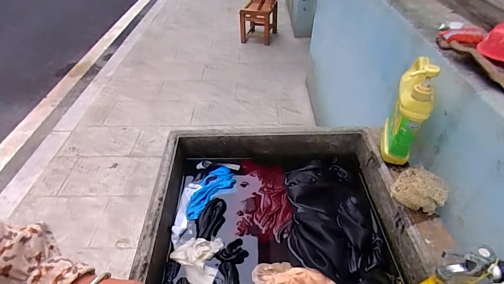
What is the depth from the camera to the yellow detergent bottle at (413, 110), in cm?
66.9
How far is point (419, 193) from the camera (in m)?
0.581
